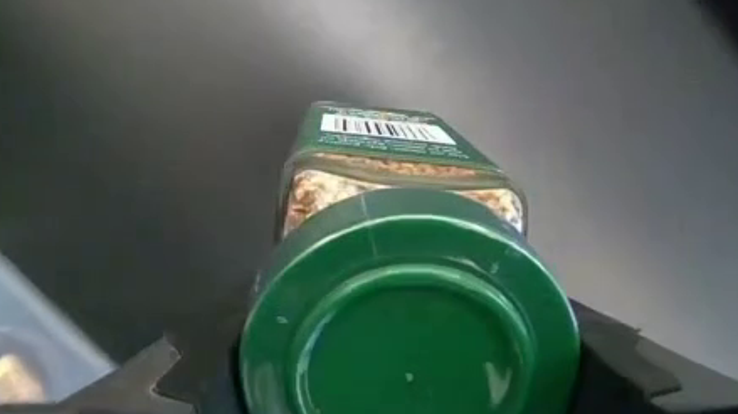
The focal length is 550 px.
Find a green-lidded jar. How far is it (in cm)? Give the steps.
Pixel: (407, 256)
Edges: (263, 273), (579, 356)
Size in the image = √((579 − 263)² + (356 − 273)²) = 327 px
Physical size ≈ 4.4 cm
Distance from the camera = focal length × physical size ÷ size in the image = 550 × 4.4 ÷ 327 = 7.4 cm
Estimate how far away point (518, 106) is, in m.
0.23
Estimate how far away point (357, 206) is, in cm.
7.7
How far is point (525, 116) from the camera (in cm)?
23.0
